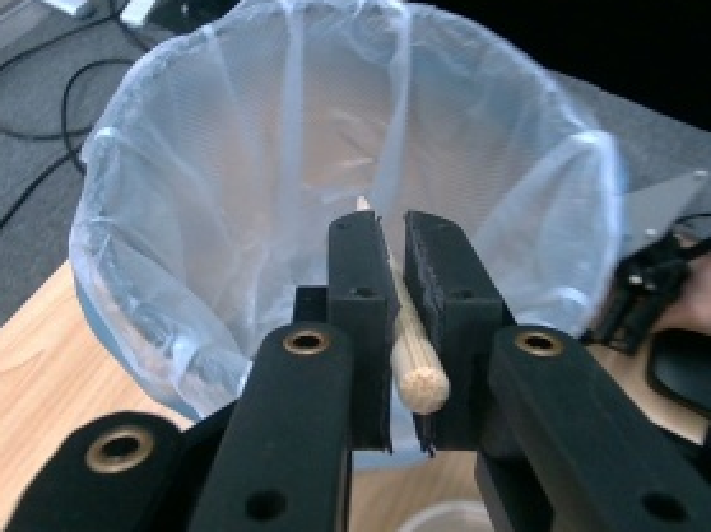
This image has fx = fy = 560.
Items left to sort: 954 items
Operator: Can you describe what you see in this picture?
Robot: Two black gripper fingers hold a thin wooden stick over a bin lined with a translucent plastic bag, with a light wood surface and a grey floor with black cables around it.
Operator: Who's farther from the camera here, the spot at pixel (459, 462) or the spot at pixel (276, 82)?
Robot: The spot at pixel (459, 462)
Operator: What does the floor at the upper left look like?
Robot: It is grey and looks like carpet, with black cables lying on it.
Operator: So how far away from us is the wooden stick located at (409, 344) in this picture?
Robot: 8.9 cm
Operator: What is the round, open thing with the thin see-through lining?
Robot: It is a bin lined with a plastic bag.
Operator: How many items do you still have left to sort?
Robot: I have 954 items left to sort.
